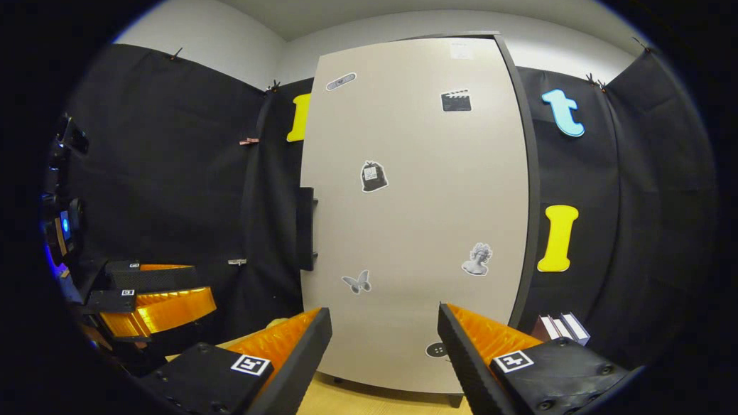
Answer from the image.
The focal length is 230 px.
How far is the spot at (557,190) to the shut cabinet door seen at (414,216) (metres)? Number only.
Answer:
0.778
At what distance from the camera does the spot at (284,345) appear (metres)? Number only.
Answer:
0.093
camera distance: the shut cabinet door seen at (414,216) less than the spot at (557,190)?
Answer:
Yes
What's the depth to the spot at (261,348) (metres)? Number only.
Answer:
0.085
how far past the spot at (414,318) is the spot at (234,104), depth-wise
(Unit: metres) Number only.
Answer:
0.699
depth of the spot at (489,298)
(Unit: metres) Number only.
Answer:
0.296
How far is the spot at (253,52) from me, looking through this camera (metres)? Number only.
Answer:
1.208
